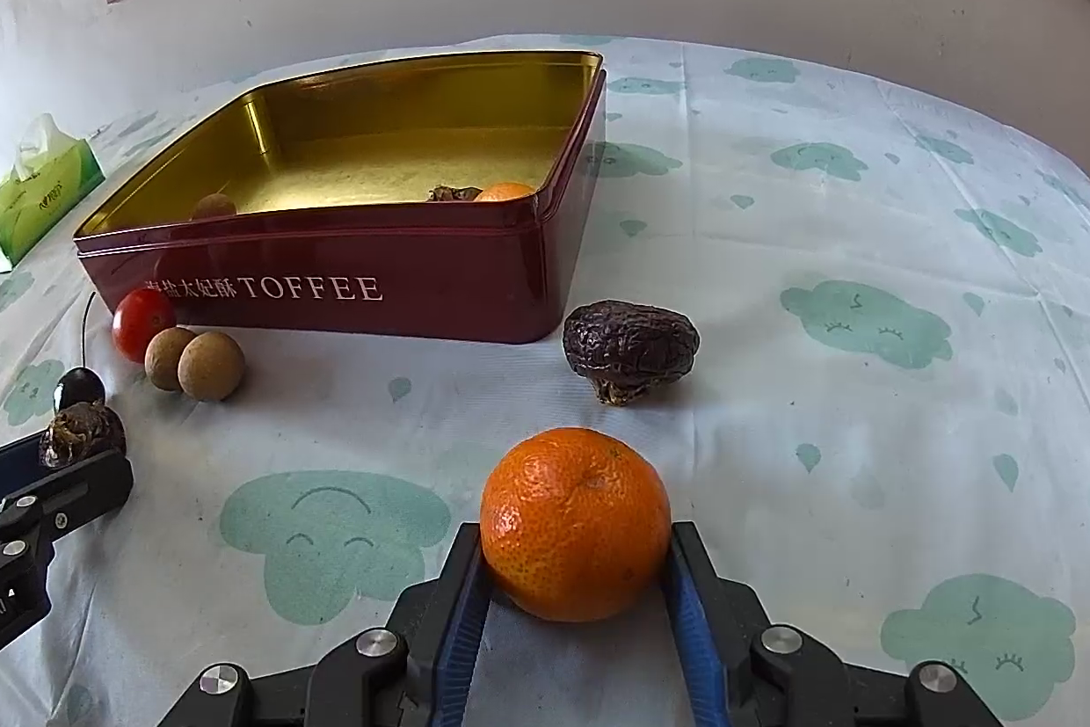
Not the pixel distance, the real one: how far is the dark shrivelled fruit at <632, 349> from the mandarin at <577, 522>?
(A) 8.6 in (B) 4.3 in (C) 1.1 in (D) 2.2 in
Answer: (D) 2.2 in
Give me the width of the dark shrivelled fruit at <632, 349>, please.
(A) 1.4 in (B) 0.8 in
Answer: (A) 1.4 in
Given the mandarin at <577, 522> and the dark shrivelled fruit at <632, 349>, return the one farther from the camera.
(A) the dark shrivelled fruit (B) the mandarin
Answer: (A) the dark shrivelled fruit
